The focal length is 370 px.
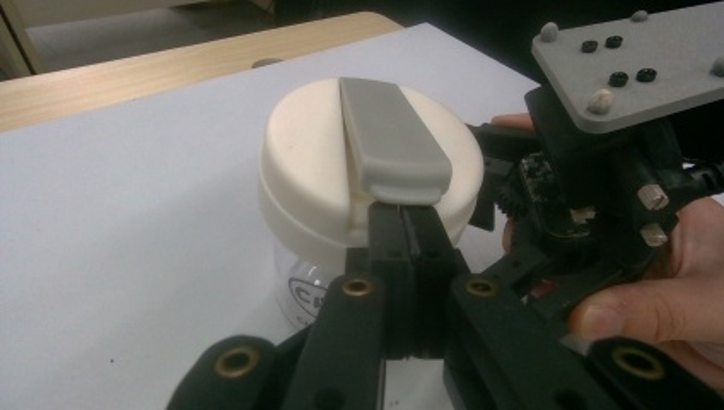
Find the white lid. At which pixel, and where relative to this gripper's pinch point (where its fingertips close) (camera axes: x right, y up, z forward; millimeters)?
[342, 171], offset (-15, 17, -8)

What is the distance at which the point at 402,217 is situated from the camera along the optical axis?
0.091 meters

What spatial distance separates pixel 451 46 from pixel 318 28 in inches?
7.16

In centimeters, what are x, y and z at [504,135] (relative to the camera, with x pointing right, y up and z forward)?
(6.6, 3.2, 17.3)

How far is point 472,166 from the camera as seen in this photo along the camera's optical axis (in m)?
0.128

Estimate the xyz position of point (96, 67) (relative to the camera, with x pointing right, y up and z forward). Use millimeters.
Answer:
(-256, 133, 354)

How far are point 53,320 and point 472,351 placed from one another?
20.6 cm

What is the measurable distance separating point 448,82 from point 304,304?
341 millimetres

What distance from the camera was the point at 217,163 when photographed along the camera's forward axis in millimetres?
268

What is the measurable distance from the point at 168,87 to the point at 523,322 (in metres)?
0.385

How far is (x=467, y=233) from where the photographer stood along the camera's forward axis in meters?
0.266

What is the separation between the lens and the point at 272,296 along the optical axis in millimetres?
207

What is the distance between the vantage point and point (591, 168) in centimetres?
10.7

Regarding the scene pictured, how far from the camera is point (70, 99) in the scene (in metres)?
0.317

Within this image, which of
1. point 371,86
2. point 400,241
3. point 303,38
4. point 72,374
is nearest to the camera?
point 400,241

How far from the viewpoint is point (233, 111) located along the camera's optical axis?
31.2 centimetres

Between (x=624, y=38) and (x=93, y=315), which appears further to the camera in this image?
(x=93, y=315)

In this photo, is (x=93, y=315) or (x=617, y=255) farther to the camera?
(x=93, y=315)
